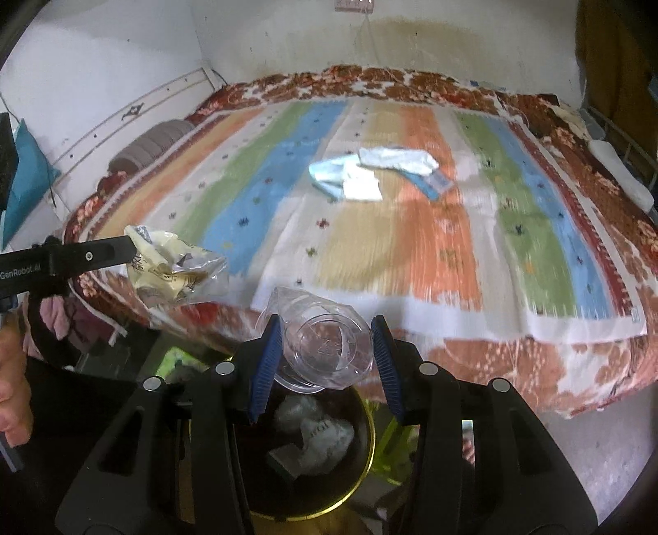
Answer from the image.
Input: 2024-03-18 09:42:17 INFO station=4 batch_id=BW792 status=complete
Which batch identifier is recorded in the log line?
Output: The recorded batch identifier is BW792.
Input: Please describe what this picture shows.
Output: The picture shows a black gripper holding a clear plastic container above a round bin with rubbish in it, while another gripper on the left holds a crumpled wrapper in front of a bed with a striped cover.
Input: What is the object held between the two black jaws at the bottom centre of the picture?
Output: It is a clear, empty plastic container.
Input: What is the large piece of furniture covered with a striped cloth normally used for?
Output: It is normally used for sleeping or resting.
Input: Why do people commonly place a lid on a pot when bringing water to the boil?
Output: A lid traps heat and steam, so the water boils sooner.
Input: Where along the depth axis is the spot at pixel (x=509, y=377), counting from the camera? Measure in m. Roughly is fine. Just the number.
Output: 0.22
